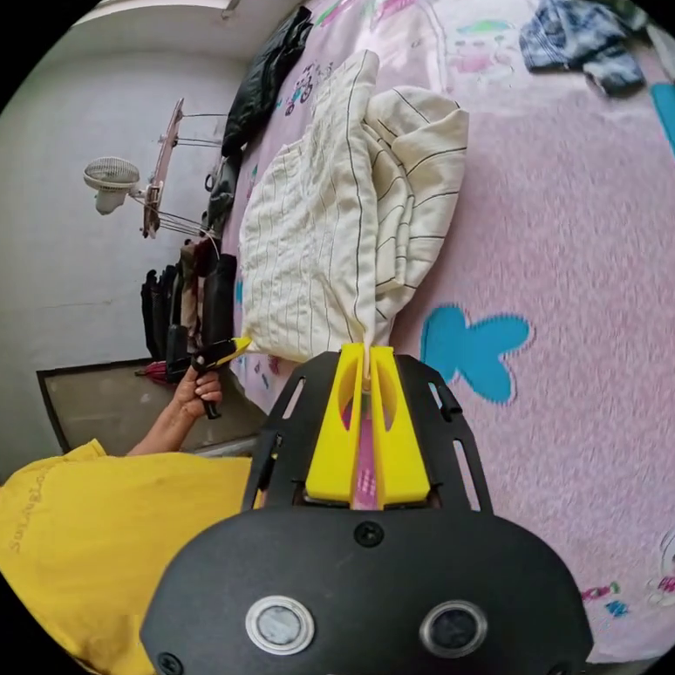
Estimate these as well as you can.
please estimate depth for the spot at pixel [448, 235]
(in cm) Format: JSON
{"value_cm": 19.0}

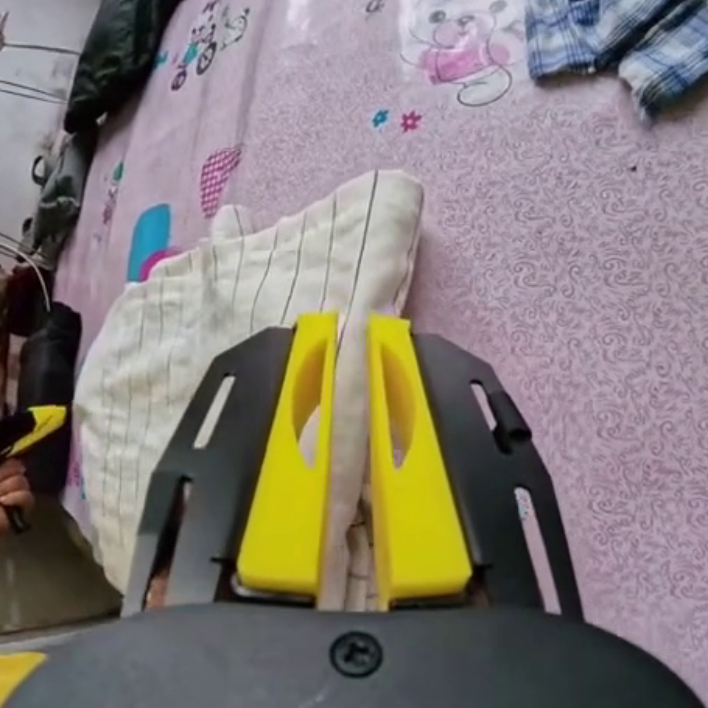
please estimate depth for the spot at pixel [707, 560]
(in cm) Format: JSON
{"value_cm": 15.9}

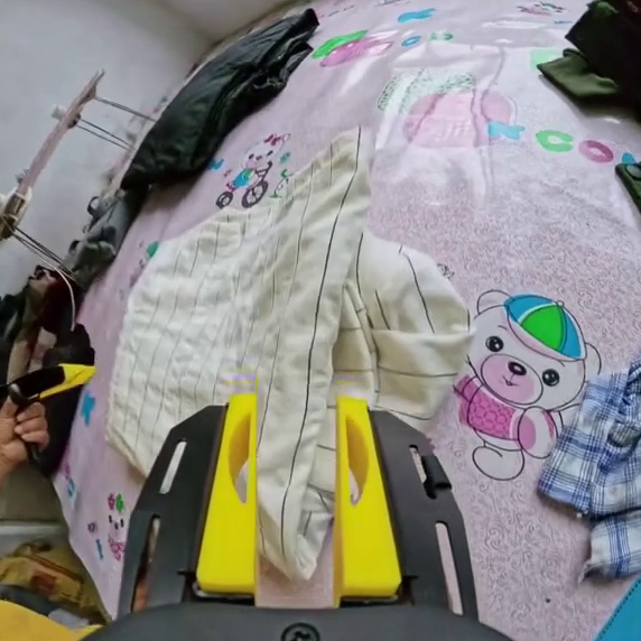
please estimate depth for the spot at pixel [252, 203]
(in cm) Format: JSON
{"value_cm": 48.4}

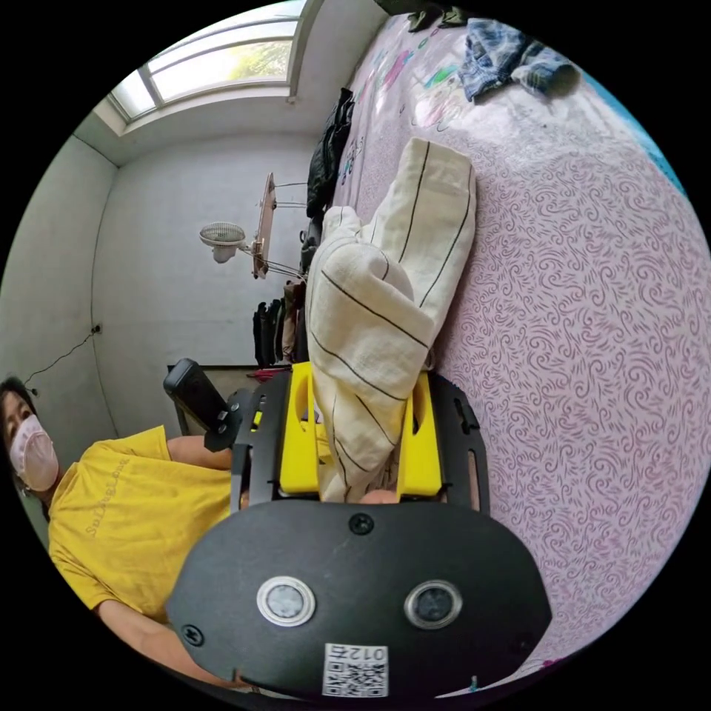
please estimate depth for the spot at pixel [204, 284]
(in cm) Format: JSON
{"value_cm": 151.5}

